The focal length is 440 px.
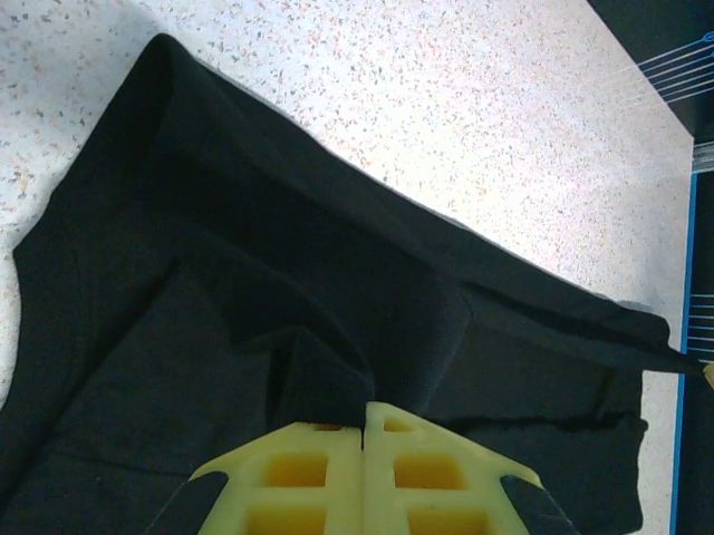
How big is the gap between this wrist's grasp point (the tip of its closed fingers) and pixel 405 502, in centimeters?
3.6

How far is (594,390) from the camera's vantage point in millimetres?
506

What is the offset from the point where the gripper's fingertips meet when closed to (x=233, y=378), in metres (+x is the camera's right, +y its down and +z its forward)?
(-0.073, 0.031, 0.161)

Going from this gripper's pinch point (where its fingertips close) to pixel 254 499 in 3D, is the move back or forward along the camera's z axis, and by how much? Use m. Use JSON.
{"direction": "back", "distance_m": 0.035}

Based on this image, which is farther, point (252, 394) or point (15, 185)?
point (252, 394)

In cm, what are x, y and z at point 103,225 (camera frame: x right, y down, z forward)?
(-12.7, -2.1, 21.6)

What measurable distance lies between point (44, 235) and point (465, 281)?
29.7 cm

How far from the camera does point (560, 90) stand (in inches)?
19.30

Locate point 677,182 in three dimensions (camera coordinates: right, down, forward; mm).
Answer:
(523, -138, 700)

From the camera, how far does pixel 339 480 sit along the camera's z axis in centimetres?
6.1

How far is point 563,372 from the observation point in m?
0.468

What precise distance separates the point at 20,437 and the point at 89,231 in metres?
0.099

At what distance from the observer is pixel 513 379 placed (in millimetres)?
417

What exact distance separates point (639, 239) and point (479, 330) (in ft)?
1.232

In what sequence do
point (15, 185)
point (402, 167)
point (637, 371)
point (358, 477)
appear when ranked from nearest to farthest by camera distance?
1. point (358, 477)
2. point (15, 185)
3. point (402, 167)
4. point (637, 371)

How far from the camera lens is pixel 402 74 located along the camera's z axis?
0.345m

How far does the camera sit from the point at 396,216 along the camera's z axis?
0.329 meters

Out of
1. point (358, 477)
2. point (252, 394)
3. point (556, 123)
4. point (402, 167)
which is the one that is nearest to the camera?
point (358, 477)

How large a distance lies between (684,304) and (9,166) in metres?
0.883

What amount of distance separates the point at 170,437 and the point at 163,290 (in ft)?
0.260

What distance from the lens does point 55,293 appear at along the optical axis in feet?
0.668

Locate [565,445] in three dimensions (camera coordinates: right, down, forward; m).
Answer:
(0.220, 0.189, 0.455)

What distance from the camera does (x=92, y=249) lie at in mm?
213

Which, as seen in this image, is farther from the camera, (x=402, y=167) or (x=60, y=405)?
(x=402, y=167)

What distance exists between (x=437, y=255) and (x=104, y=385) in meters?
0.246

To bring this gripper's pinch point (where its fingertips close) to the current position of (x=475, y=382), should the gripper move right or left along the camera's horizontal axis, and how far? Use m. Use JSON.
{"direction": "right", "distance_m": 0.104}

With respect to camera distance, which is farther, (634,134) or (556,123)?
(634,134)
